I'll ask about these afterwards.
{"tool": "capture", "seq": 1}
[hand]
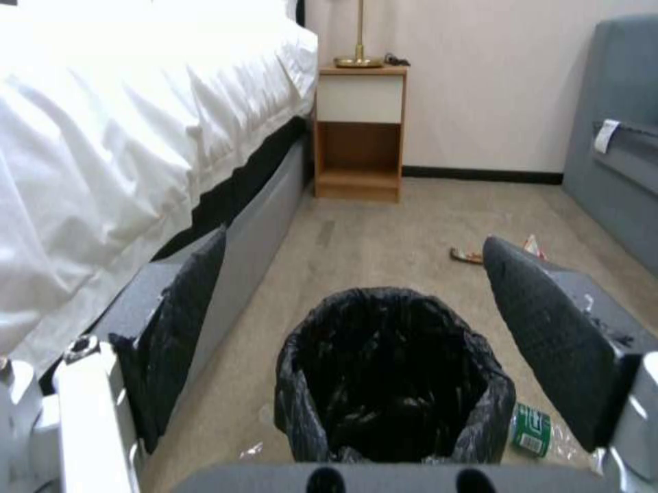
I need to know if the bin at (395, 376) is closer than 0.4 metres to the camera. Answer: no
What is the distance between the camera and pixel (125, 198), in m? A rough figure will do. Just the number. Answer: 0.44
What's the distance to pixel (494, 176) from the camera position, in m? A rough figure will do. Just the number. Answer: 1.75
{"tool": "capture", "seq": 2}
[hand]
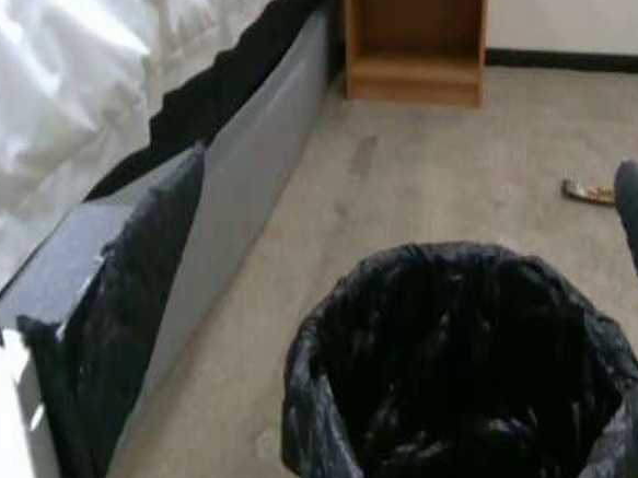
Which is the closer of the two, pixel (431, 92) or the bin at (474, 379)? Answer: bin at (474, 379)
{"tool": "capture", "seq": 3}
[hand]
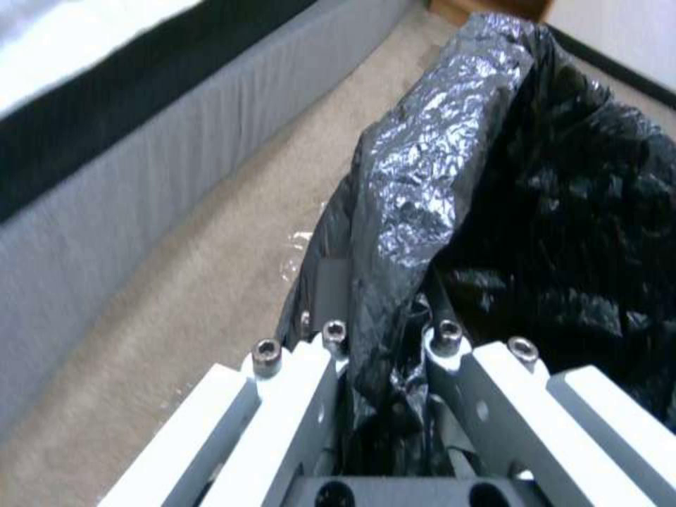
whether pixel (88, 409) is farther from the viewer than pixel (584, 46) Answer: no
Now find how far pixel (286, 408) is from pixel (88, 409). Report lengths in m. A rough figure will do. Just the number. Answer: 0.47
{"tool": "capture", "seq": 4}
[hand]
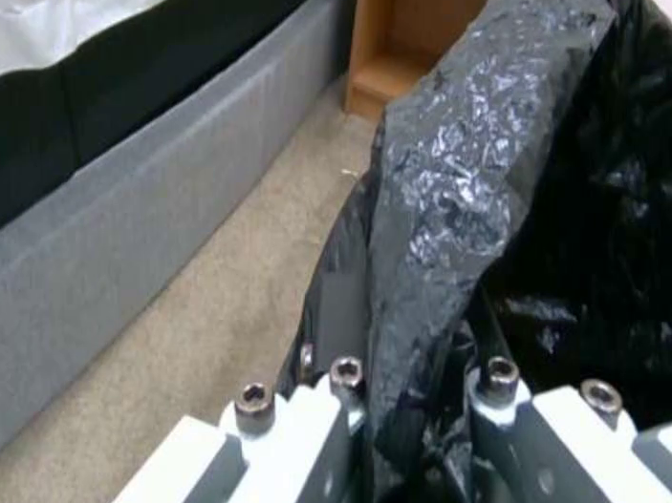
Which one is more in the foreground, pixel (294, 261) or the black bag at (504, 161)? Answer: black bag at (504, 161)
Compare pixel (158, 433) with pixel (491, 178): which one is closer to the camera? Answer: pixel (491, 178)
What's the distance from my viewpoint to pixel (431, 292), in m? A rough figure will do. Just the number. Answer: 0.10
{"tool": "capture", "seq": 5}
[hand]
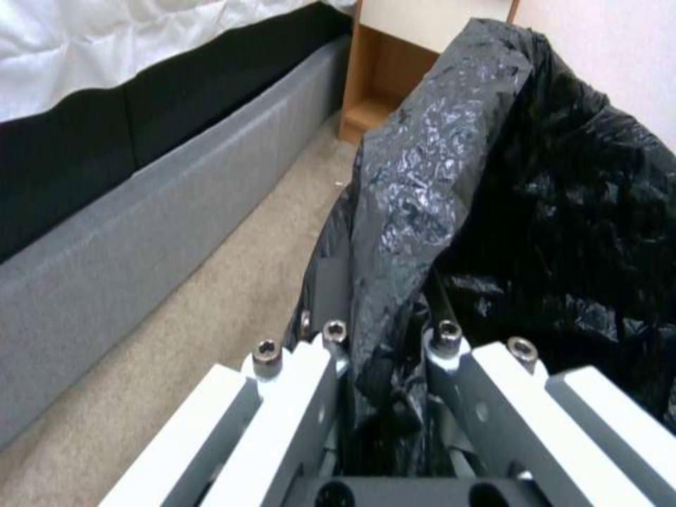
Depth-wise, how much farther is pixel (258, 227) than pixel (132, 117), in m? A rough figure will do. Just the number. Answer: 0.31
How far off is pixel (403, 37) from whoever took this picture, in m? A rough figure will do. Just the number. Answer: 0.92
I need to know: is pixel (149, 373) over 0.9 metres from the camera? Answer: no
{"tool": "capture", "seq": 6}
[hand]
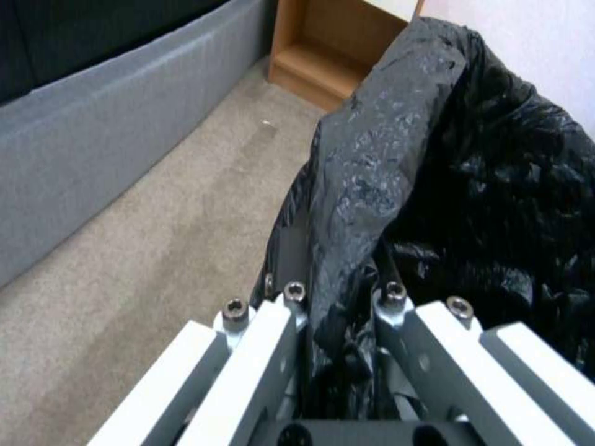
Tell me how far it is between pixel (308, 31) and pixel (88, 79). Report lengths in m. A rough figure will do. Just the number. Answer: 0.90
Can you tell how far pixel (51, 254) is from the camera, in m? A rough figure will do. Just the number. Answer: 0.48
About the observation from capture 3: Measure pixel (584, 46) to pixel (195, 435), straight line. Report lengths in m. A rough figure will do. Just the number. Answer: 1.86
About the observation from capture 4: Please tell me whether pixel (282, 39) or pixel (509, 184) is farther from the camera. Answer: pixel (282, 39)
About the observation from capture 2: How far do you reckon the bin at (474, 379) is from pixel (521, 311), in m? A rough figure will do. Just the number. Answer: 0.08
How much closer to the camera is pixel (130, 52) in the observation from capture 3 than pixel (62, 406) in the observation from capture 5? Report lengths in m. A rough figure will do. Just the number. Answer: 0.13
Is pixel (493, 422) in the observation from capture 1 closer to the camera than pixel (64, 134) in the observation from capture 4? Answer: yes
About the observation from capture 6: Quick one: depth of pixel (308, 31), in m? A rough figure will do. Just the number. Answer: 1.18
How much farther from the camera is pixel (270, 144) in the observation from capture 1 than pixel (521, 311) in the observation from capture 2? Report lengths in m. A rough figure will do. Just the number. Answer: 0.72
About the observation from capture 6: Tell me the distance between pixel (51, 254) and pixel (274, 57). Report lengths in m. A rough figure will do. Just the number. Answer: 0.74
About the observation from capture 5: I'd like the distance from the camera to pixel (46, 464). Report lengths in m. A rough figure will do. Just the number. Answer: 0.43
